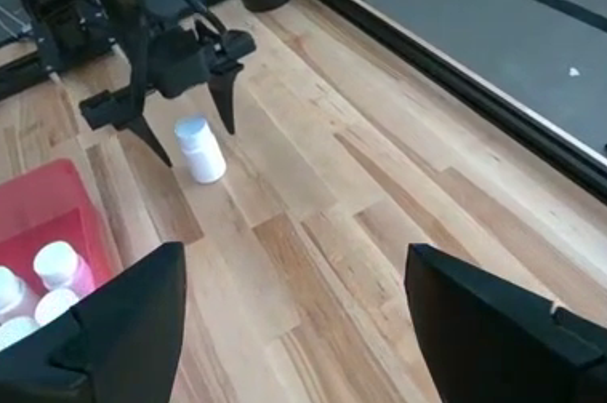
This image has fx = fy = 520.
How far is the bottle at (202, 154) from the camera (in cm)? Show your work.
Real size ~ 7.9 cm
Opposite edges: (185, 119), (216, 182)
Size in pixels = sqrt((216 - 185)**2 + (182 - 119)**2) = 70 px
Distance from the camera = focal length * real size / size in pixels = 520 * 7.9 / 70 = 58.7 cm
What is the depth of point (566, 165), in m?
0.475
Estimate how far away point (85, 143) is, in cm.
69.0
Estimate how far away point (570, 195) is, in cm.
45.9
